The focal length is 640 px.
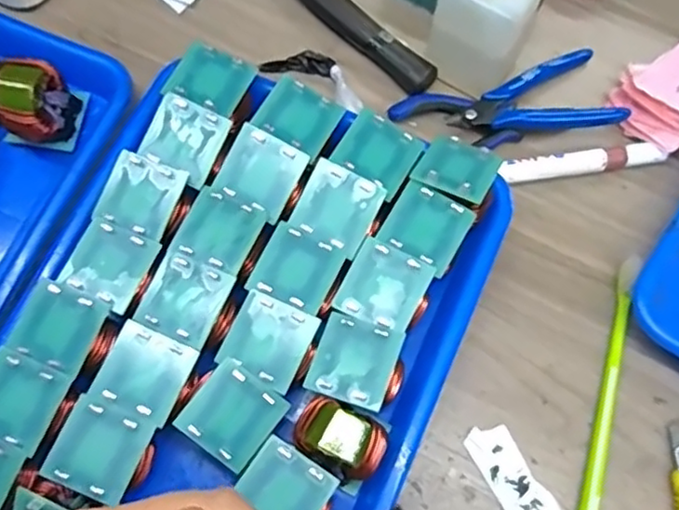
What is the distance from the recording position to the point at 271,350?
0.35m

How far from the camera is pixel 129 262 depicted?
373 millimetres

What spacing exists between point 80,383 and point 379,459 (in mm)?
170

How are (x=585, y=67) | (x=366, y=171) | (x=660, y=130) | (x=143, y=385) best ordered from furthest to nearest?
(x=585, y=67) → (x=660, y=130) → (x=366, y=171) → (x=143, y=385)

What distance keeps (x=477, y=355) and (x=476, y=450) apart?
0.198ft

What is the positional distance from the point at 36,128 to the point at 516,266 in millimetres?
324

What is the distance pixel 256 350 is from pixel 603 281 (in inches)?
9.33

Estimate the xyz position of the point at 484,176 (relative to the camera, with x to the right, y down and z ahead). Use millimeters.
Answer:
(87, -46, 392)

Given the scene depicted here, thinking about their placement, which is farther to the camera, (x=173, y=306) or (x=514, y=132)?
(x=514, y=132)

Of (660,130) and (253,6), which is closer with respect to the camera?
(660,130)

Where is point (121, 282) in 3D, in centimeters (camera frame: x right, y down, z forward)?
(-12.6, 1.7, 36.9)

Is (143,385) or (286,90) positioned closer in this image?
(143,385)

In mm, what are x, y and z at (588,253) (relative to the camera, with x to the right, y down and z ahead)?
(167, 0, 435)

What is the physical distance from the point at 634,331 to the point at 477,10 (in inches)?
8.75

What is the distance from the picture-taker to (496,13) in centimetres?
40.7

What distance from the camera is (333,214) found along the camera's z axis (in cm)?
38.5

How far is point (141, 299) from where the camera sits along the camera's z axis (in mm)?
366

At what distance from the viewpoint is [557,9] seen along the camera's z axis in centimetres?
50.4

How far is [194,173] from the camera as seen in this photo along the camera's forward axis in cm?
39.7

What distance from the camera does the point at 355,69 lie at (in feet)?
1.59

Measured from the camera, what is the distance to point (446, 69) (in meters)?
0.46

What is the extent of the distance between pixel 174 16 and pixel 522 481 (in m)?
0.41

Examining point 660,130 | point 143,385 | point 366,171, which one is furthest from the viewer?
point 660,130
